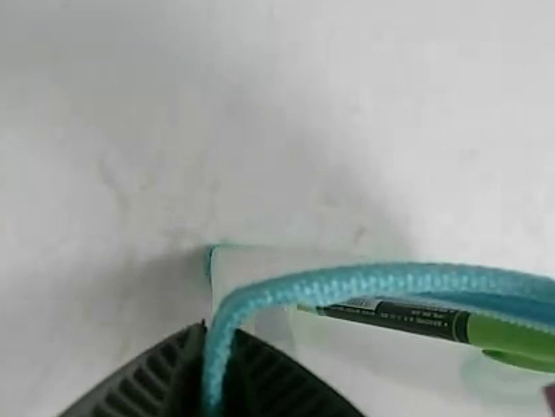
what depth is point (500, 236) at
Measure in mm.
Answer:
337 mm
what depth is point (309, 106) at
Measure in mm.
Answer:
320 mm
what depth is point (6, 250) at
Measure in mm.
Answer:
278 mm
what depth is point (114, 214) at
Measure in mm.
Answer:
291 mm
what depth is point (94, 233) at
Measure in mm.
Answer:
288 mm
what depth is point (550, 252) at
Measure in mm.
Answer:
342 mm
